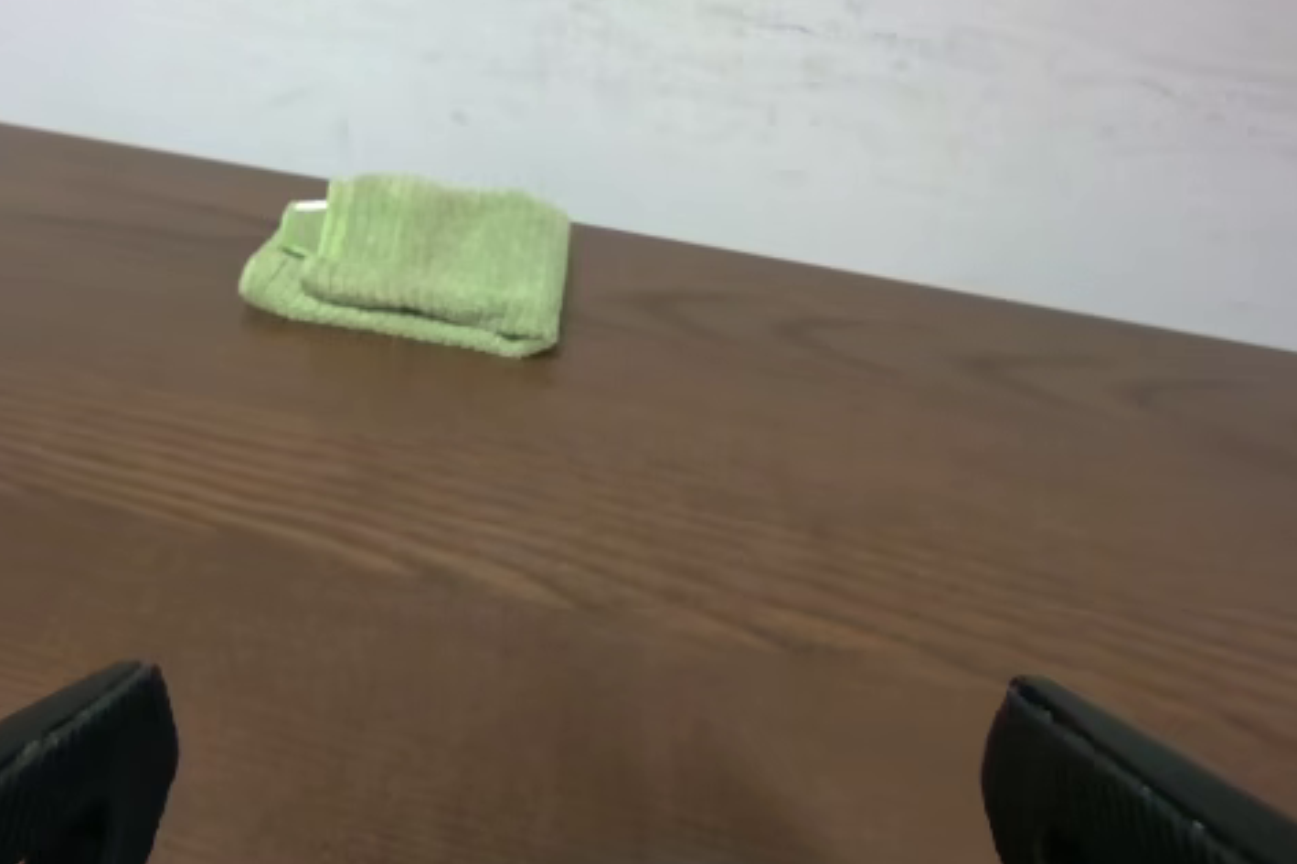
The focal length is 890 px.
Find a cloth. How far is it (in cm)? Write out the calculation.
Position in the image: (423, 261)
Edges: (274, 233), (563, 283)
Span in the image = √((563 - 274)² + (283 - 233)²) = 293 px
Physical span ≈ 16.2 cm
Depth = focal length · physical span / span in the image = 890 · 16.2 / 293 = 49.2 cm
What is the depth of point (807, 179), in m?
0.63
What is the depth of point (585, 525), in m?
0.37
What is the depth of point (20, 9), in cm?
66.5
